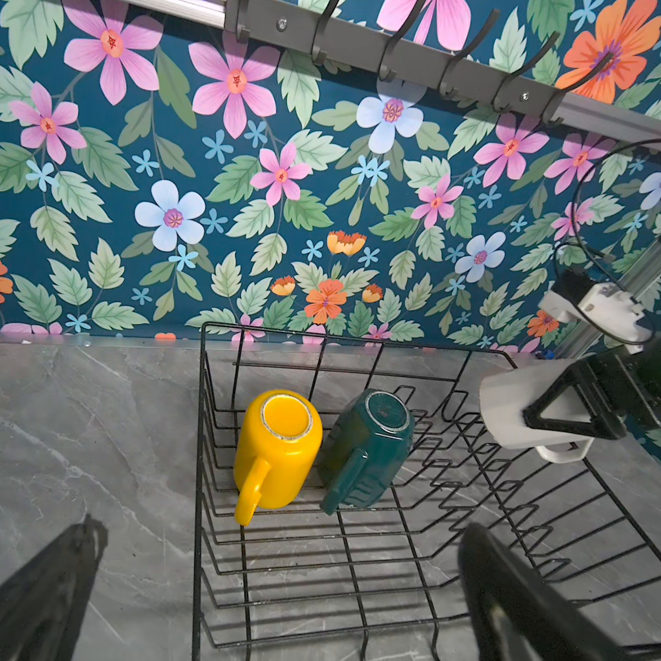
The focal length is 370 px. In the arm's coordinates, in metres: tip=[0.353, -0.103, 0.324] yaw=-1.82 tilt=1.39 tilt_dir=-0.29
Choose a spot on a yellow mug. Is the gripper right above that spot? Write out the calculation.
Yellow mug: at (282, 432)
Spot straight below the gripper: below the image
Offset right in the image ≈ 0.048 m
Offset up in the image ≈ 0.181 m
Image right, in the arm's axes = (cos(yaw), sin(yaw)) = (cos(-1.82), sin(-1.82)) = (-0.247, -0.969)
Image up, in the arm's axes = (-sin(yaw), cos(yaw)) = (0.969, -0.247)
Move = offset right * image right + offset up * image up = 0.048 * (-0.247, -0.969) + 0.181 * (0.969, -0.247) = (0.164, -0.091) m
New position = tip + move = (0.353, -0.103) + (0.164, -0.091) = (0.517, -0.194) m
Distance to move = sqrt(0.164^2 + (-0.091)^2) = 0.188 m
Lined up (within 0.02 m)? 0.188 >= 0.02, so no
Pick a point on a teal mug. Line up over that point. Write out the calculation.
Teal mug: at (367, 444)
Spot straight below the gripper: below the image
Offset right in the image ≈ 0.134 m
Offset up in the image ≈ 0.183 m
Image right, in the arm's axes = (cos(yaw), sin(yaw)) = (cos(-1.82), sin(-1.82)) = (-0.247, -0.969)
Image up, in the arm's axes = (-sin(yaw), cos(yaw)) = (0.969, -0.247)
Move = offset right * image right + offset up * image up = 0.134 * (-0.247, -0.969) + 0.183 * (0.969, -0.247) = (0.144, -0.175) m
New position = tip + move = (0.353, -0.103) + (0.144, -0.175) = (0.497, -0.278) m
Distance to move = sqrt(0.144^2 + (-0.175)^2) = 0.227 m
Lined up before moving (within 0.02 m)? 0.227 >= 0.02, so no
